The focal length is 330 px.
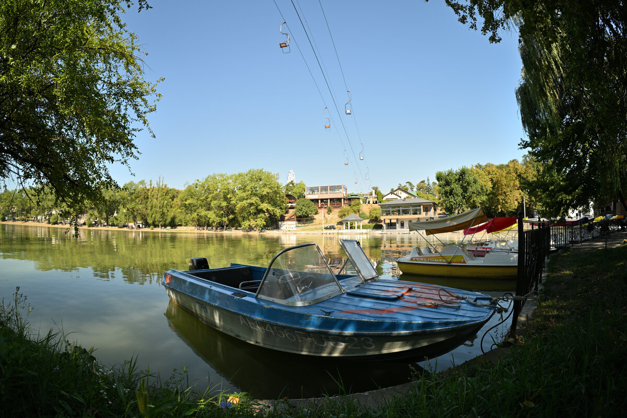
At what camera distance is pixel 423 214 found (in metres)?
62.1

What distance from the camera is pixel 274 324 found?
534 centimetres

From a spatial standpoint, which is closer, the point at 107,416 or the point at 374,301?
the point at 107,416

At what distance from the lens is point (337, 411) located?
2.86m

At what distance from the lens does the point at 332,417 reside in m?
2.83

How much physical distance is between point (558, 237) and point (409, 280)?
1001 cm

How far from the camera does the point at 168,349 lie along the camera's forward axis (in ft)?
20.8

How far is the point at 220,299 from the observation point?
646 cm

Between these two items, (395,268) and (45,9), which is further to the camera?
(395,268)

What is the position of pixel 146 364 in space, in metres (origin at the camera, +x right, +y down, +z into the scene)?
(-2.82, 2.63, 5.58)

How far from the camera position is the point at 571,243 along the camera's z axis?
17453 mm

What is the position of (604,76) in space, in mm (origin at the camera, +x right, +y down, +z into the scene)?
(4466, -2039, 5074)

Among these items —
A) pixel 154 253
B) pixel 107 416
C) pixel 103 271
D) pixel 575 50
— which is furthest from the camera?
pixel 154 253

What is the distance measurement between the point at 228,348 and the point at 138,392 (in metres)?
4.48

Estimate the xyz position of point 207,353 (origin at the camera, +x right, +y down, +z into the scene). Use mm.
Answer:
(-1999, 2716, 6223)

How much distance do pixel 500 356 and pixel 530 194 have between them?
57.4 feet

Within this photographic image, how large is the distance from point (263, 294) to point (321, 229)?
6514 centimetres

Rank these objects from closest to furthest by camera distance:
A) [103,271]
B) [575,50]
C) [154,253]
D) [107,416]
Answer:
[107,416] < [575,50] < [103,271] < [154,253]

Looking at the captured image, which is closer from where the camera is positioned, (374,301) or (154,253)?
(374,301)

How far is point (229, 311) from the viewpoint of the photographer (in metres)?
6.14

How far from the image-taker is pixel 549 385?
2744 mm

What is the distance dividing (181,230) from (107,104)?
239 ft

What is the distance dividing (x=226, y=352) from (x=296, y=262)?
7.34 feet
